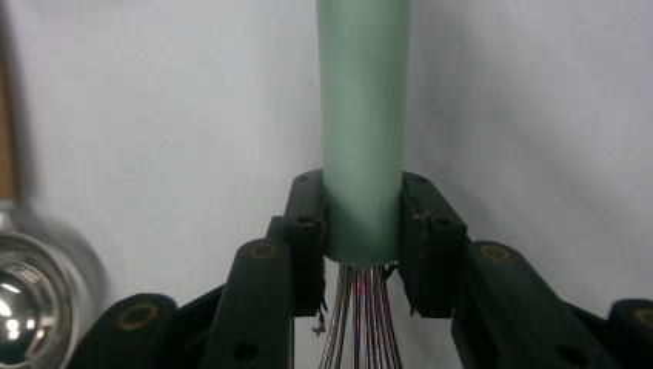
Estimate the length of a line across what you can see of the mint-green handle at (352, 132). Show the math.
Real size ≈ 2.1 cm
Edges: (322, 132), (402, 132)
Size in pixels = 402 − 322 = 80 px
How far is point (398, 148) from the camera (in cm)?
8.7
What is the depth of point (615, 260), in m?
0.127
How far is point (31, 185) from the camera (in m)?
0.155
